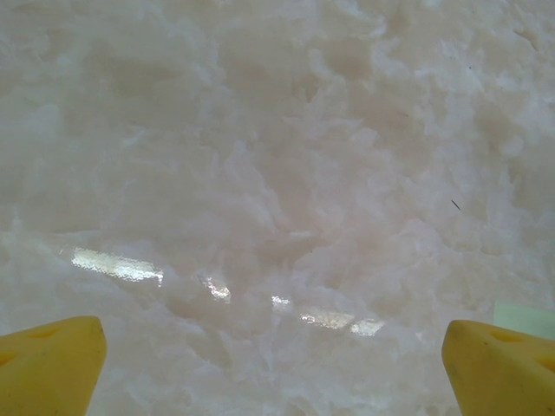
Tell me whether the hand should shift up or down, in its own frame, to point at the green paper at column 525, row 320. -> down
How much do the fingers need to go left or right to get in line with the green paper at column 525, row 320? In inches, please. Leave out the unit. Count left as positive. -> -7
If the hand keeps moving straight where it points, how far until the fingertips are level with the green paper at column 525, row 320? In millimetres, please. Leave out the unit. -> 125
